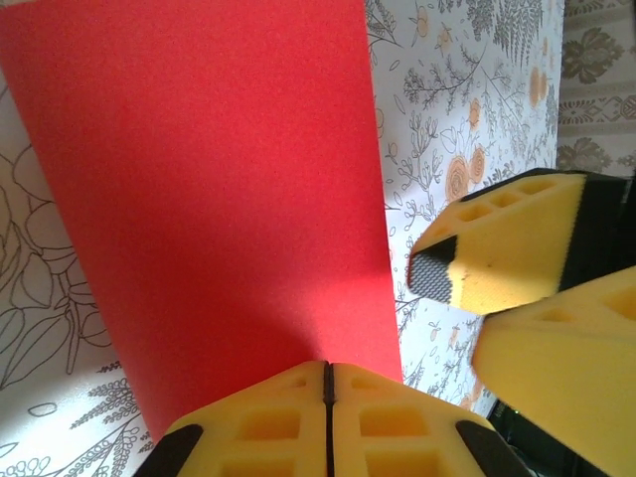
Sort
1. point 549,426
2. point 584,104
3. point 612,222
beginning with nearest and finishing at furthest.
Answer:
point 549,426
point 612,222
point 584,104

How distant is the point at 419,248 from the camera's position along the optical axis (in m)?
0.121

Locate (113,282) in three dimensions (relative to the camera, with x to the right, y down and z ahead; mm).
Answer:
(-48, 10, 90)

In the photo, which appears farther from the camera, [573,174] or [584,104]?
[584,104]

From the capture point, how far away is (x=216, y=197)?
94mm

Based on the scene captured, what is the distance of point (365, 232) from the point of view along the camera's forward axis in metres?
0.118

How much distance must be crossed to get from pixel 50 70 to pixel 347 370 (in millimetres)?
85

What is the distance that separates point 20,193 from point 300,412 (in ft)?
0.241

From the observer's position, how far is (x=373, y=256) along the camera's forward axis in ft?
0.397

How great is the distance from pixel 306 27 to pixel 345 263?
6.5cm

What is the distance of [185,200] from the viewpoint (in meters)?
0.091

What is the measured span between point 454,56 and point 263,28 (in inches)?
7.40

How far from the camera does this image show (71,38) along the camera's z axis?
0.243ft

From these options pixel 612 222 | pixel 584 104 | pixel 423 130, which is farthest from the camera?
pixel 584 104

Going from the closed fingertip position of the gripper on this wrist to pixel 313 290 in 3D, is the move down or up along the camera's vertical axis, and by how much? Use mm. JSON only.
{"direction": "up", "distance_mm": 19}

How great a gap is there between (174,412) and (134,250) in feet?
0.152

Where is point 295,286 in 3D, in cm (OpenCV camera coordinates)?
(-0.7, 1.3, 10.9)

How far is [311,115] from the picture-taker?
0.332ft

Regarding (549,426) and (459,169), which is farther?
(459,169)

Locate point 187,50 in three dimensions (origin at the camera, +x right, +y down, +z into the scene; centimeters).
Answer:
(-2.9, -4.1, 8.4)

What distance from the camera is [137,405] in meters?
0.105

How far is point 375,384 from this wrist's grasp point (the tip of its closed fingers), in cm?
2.0

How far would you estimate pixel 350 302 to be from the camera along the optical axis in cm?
11.9

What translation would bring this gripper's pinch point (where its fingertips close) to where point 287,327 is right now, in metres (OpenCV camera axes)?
(-0.011, -0.009, 0.016)

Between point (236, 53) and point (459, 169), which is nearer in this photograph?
point (236, 53)

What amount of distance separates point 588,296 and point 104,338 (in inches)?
4.38

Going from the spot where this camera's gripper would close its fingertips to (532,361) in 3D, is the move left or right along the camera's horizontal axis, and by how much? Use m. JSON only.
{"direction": "right", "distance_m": 0.039}
